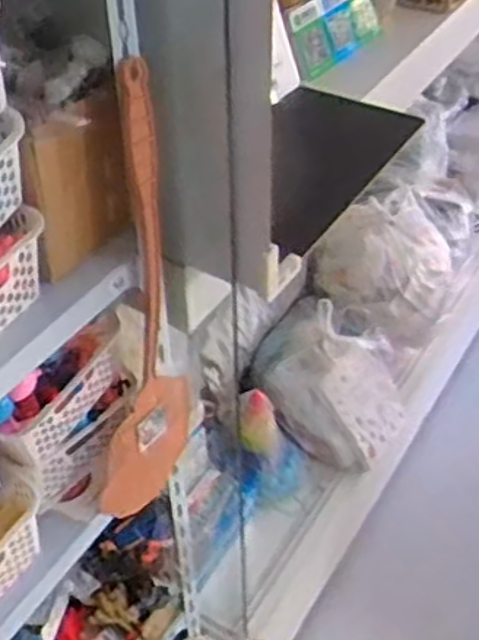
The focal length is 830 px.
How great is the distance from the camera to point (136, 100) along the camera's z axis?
0.680 meters

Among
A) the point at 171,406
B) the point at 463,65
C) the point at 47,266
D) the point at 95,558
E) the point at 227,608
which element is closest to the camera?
the point at 47,266

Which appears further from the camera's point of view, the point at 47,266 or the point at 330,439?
the point at 330,439

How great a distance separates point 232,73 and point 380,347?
97.7cm

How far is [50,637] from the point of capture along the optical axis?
39.54 inches

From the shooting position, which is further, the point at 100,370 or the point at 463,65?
the point at 463,65

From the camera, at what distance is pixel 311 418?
149.2 cm

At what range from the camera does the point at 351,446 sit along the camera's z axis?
1523 mm

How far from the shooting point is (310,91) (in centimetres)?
110.0

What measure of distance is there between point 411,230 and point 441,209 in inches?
8.58

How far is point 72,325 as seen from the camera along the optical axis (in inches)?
30.39

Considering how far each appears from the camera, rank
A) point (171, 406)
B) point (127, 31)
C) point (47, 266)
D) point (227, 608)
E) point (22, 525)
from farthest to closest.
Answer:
1. point (227, 608)
2. point (171, 406)
3. point (22, 525)
4. point (47, 266)
5. point (127, 31)

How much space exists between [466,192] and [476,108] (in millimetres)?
289

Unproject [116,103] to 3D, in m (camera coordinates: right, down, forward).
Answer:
(-0.105, -0.184, 0.695)

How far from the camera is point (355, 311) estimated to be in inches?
62.30

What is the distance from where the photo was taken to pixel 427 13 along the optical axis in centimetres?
133.7

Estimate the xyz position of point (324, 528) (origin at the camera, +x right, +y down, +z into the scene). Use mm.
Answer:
(153, 372, 1523)

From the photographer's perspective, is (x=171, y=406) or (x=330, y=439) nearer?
(x=171, y=406)

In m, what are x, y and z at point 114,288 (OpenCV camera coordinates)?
(-0.117, -0.030, 0.779)

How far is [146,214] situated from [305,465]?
2.838 feet

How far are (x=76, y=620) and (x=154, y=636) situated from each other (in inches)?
8.45

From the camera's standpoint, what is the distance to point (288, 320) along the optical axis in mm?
1597

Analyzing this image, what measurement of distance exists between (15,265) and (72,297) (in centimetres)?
8.7
